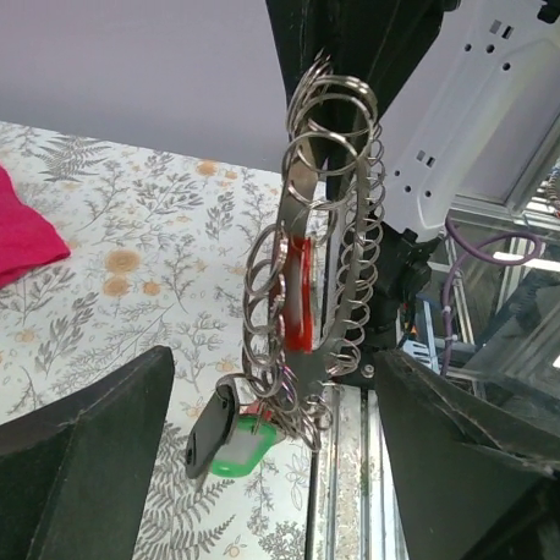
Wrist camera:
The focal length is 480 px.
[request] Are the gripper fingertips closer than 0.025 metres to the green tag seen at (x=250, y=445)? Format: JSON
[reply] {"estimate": false}
